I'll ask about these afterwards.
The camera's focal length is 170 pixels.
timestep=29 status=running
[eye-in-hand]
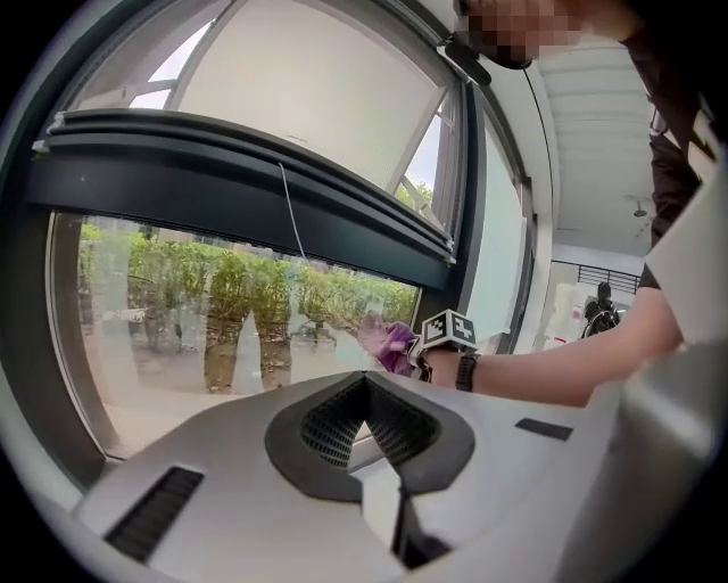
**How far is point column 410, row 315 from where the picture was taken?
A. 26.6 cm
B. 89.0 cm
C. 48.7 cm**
C.

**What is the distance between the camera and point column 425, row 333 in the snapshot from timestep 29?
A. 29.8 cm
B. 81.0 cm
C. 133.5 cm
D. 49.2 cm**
A.

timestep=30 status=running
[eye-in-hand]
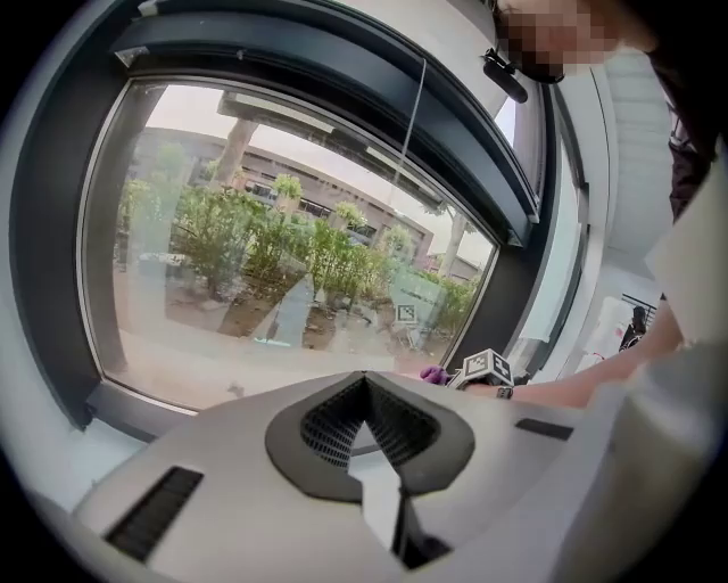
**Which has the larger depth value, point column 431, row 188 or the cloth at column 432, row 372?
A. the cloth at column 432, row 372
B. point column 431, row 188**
A.

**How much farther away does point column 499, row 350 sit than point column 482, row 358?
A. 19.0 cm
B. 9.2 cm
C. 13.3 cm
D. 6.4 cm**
D.

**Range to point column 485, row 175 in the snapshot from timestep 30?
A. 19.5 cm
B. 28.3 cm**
A.

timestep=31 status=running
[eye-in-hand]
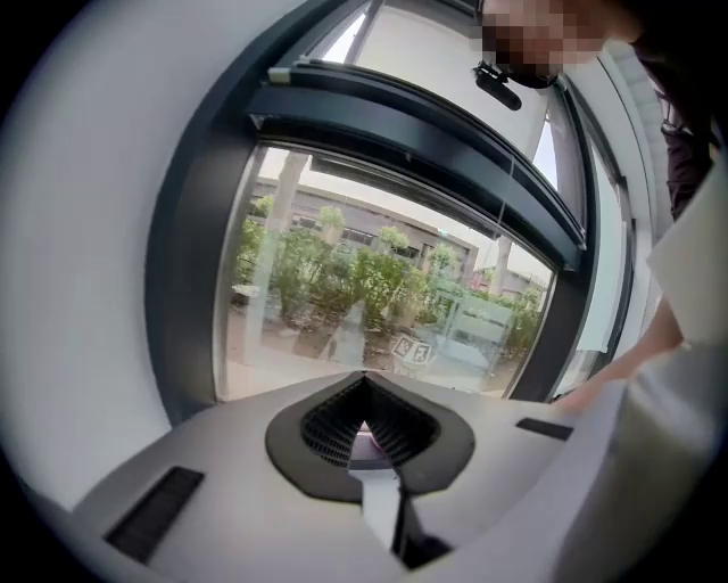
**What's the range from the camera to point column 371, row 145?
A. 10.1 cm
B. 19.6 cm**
B.

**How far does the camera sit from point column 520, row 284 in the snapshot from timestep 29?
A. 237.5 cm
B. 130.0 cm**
B.

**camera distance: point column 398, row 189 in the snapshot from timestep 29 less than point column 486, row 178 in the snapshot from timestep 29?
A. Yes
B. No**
B.

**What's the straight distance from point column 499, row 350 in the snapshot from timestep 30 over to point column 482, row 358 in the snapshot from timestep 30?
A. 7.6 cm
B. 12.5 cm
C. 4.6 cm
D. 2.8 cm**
B.

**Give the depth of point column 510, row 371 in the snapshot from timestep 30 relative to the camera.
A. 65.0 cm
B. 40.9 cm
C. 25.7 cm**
C.

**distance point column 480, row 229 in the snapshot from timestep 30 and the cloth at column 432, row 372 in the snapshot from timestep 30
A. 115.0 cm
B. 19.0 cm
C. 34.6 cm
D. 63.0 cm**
C.

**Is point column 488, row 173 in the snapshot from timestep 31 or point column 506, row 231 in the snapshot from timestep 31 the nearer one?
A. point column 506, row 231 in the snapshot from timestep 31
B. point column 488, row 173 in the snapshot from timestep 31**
B.

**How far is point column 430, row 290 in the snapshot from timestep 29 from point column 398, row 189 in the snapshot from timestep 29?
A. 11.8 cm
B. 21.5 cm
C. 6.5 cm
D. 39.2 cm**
D.

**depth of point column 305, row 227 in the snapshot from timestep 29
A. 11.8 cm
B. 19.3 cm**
B.

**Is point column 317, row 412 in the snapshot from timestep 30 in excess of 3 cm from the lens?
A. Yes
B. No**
A.

